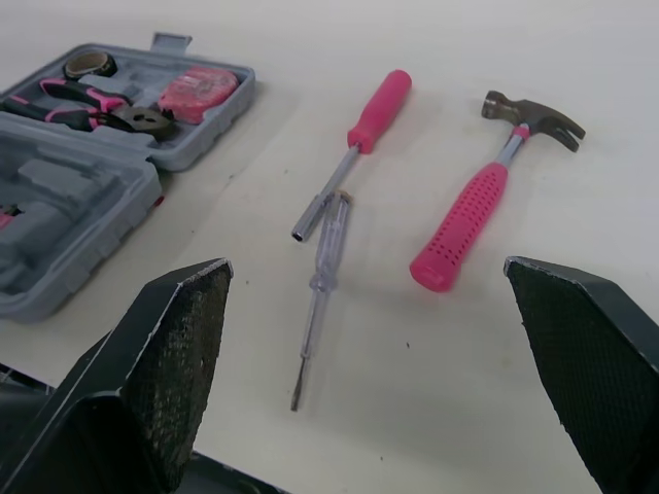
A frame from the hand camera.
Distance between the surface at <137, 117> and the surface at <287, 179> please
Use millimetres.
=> 127 mm.
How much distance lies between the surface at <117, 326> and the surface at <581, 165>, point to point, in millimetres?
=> 300 mm.
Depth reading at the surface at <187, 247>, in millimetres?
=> 251 mm.
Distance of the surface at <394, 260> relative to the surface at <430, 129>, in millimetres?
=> 128 mm.
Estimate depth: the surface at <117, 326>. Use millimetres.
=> 63 mm.
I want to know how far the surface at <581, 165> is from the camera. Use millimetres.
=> 273 mm.
